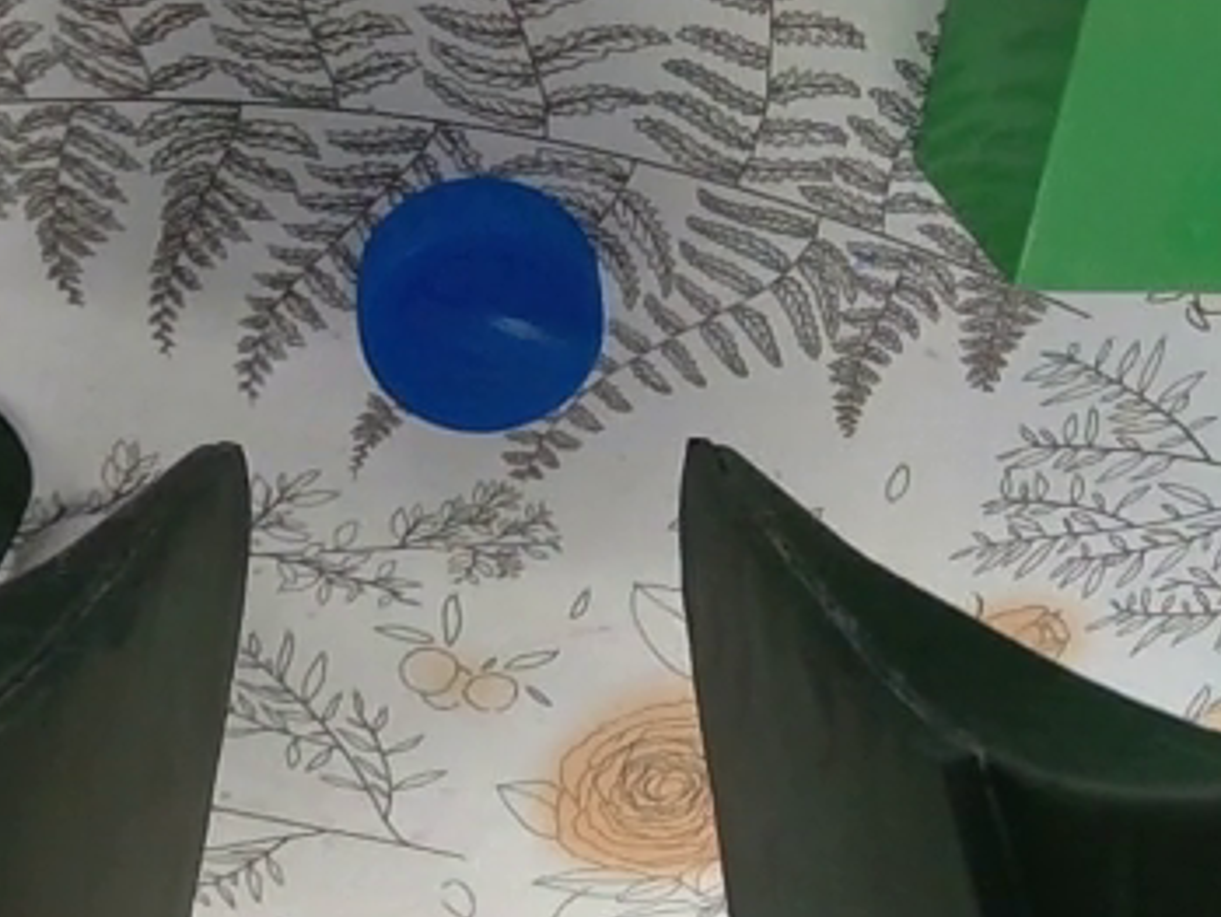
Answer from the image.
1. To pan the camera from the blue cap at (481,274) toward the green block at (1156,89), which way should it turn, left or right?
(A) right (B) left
(A)
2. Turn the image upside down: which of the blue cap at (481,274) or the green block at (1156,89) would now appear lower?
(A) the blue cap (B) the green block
(B)
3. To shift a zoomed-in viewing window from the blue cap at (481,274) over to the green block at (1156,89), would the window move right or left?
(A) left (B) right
(B)
